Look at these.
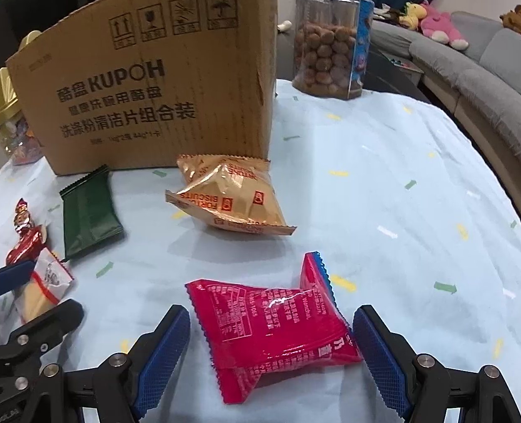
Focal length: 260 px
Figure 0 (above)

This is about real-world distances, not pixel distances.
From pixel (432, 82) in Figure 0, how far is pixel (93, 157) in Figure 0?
61.7 inches
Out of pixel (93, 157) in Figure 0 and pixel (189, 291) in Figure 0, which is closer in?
Pixel (189, 291) in Figure 0
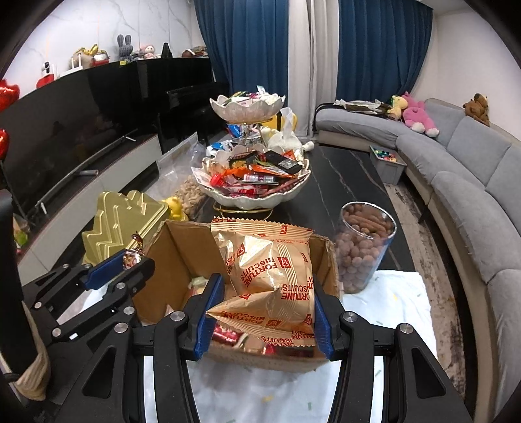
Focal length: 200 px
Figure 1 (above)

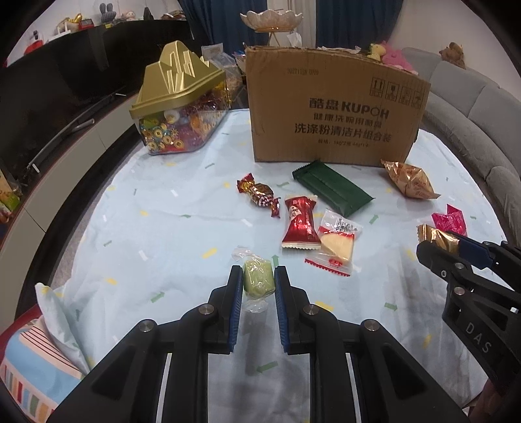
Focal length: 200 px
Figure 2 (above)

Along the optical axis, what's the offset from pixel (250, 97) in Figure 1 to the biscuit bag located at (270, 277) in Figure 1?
-14.0 inches
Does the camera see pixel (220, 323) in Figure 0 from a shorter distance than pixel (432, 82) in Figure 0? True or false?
True
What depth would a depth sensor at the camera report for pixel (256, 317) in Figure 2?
5.6 inches
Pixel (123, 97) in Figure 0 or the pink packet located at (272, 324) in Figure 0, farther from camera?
Pixel (123, 97) in Figure 0
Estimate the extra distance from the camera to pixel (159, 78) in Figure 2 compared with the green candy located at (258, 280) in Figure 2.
4.0 inches
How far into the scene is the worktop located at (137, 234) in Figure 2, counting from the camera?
7.9 inches
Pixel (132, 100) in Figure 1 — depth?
47.6 inches
